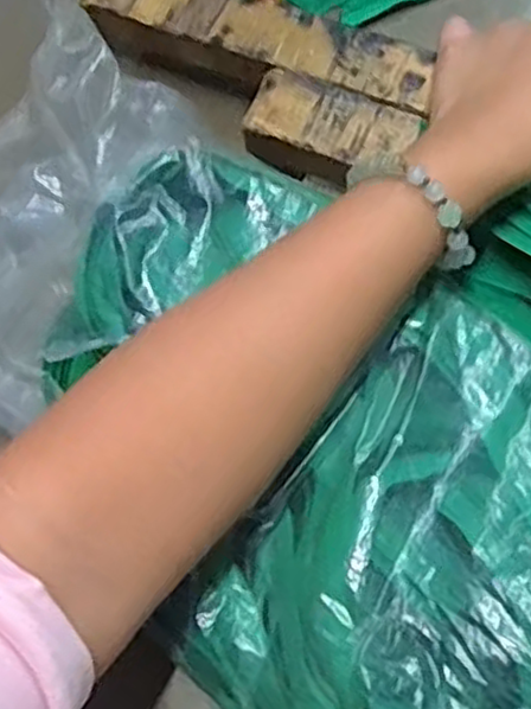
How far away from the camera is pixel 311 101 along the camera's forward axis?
1.266ft

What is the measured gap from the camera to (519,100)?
1.063 feet

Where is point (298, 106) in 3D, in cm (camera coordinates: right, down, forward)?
(1.6, -11.9, 38.6)

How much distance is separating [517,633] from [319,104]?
0.248 metres

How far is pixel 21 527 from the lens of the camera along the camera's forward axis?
24.3 centimetres

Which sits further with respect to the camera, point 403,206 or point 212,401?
point 403,206

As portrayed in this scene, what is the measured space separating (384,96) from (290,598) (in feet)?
0.761

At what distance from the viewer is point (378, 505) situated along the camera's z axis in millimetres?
300

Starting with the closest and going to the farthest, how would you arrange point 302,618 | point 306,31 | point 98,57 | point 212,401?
1. point 212,401
2. point 302,618
3. point 98,57
4. point 306,31

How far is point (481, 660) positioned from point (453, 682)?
0.47 inches

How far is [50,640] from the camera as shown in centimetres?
22.5

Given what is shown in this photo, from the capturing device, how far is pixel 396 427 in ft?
1.017

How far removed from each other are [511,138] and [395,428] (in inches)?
4.90

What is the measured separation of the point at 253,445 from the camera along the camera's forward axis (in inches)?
10.70

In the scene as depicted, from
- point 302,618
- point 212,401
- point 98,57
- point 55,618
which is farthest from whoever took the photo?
point 98,57

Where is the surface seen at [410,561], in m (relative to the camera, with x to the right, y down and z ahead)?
(0.052, 0.074, 0.293)

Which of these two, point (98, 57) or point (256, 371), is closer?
point (256, 371)

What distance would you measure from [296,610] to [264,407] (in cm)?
8.0

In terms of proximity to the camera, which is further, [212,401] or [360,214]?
[360,214]

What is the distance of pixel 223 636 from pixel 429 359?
0.132 m

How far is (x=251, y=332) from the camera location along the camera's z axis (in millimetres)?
278

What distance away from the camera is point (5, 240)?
0.395 m

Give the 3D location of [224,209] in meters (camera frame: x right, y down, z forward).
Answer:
(-0.017, -0.061, 0.344)
